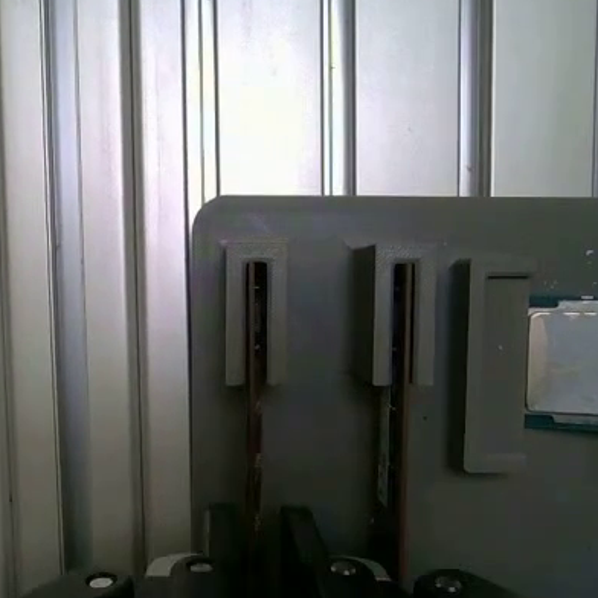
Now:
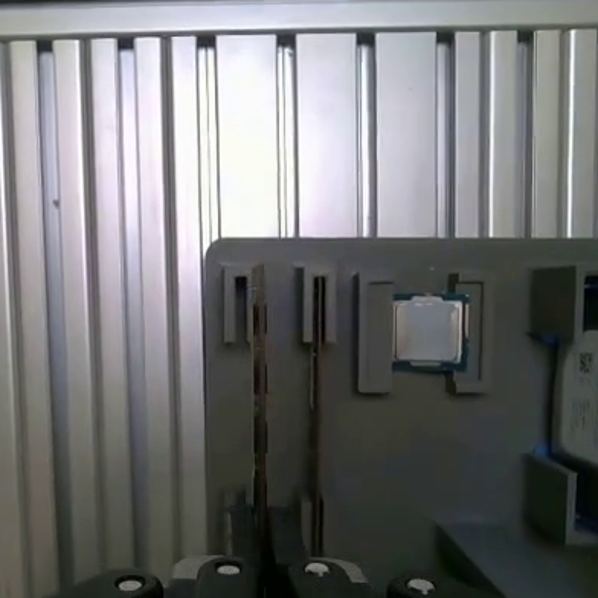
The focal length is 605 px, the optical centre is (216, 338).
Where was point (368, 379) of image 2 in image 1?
[480, 446]
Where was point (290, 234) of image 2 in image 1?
[339, 190]
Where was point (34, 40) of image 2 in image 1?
out of view
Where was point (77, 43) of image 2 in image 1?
out of view
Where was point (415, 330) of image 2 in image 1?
[565, 360]
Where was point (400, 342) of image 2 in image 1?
[536, 381]
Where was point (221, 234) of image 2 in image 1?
[221, 189]
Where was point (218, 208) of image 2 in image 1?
[216, 146]
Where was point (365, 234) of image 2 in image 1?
[469, 194]
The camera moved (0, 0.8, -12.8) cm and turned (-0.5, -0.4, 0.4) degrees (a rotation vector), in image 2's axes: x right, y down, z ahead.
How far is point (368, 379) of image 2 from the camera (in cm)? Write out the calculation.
Match in image 1: (480, 446)
Lens distortion: small
With the camera's turn undone = (480, 446) rotated by (0.5, 0.4, -0.4) degrees = (485, 439)
Parallax in x = 485 - 368 = 117 px
Pixels from centre = 485 - 216 = 269 px
Depth = (focal length * move right - pixels from centre * move ahead) / parallax = (605 * 0 - 269 * (-12.8)) / 117 = (0 - (-3443.2)) / 117 = 3443.2 / 117 = 29.4 cm
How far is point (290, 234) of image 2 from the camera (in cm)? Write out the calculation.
Match in image 1: (339, 190)
Lens distortion: small
With the camera's turn undone = (339, 190) rotated by (0.5, 0.4, -0.4) degrees = (343, 183)
Parallax in x = 343 - 290 = 53 px
Pixels from centre = 343 - 216 = 127 px
Depth = (focal length * move right - pixels from centre * move ahead) / parallax = (605 * 0 - 127 * (-12.8)) / 53 = (0 - (-1625.6)) / 53 = 1625.6 / 53 = 30.7 cm
